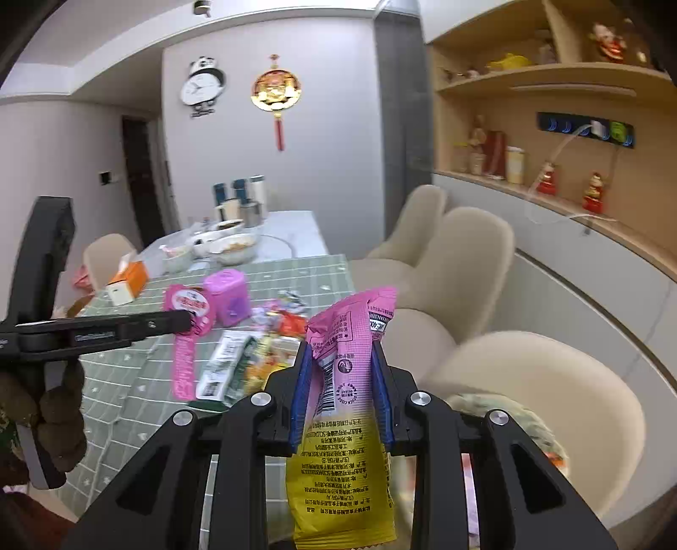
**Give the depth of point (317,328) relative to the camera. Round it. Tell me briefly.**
Depth: 5 inches.

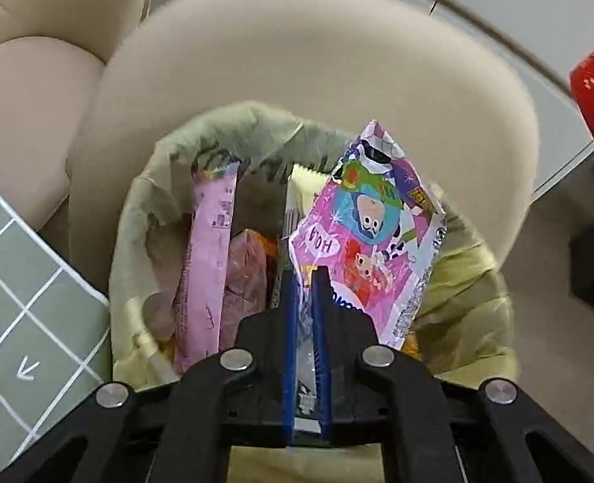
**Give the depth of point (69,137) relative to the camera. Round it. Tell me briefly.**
Depth: 24 inches.

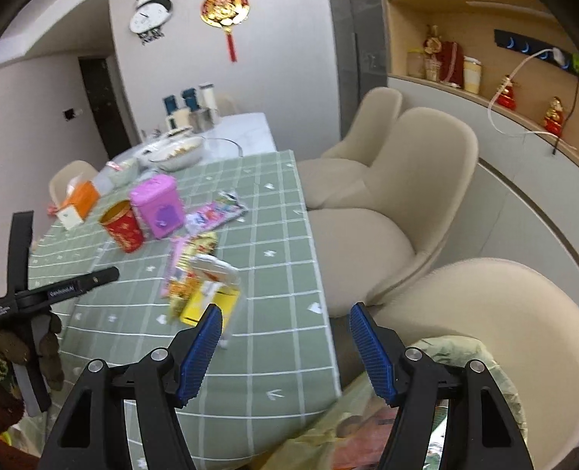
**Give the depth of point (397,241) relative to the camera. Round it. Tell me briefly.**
Depth: 31 inches.

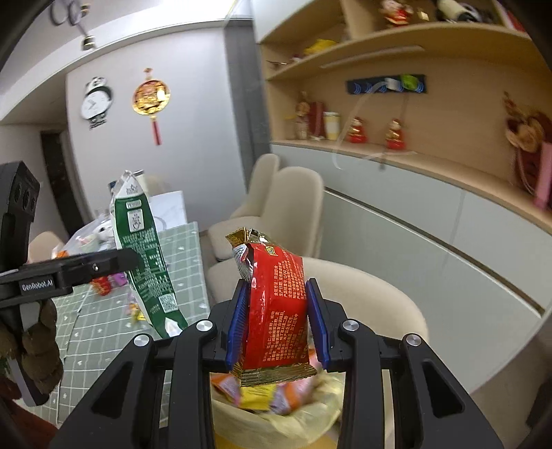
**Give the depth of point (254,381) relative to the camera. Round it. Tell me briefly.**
Depth: 3 inches.

